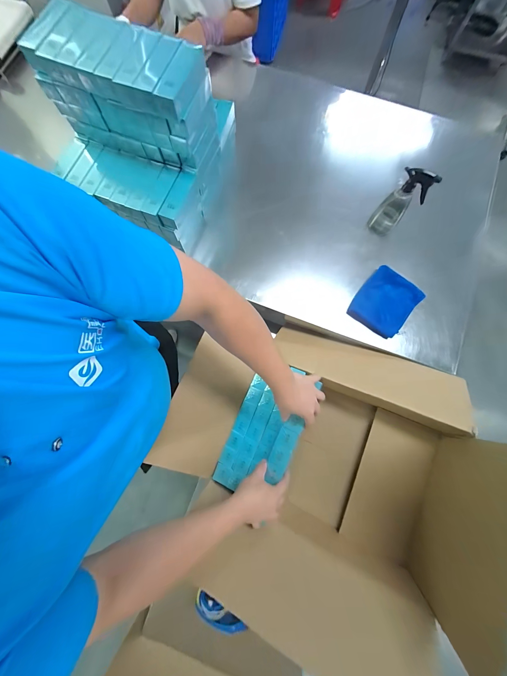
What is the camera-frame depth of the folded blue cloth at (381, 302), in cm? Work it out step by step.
Edges: (404, 277), (365, 326)
Actual span across the line of sight ≈ 18.2 cm
Apparent span = √((404 − 365)² + (326 − 277)²) = 63 px
Focal length ≈ 240 px
Depth = focal length × actual span / apparent span = 240 × 18.2 / 63 = 69.3 cm
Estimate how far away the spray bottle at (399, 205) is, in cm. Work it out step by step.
Edges: (426, 171), (375, 234)
Actual span across the line of sight ≈ 23.7 cm
Apparent span = √((426 − 375)² + (234 − 171)²) = 81 px
Depth = focal length × actual span / apparent span = 240 × 23.7 / 81 = 70.2 cm
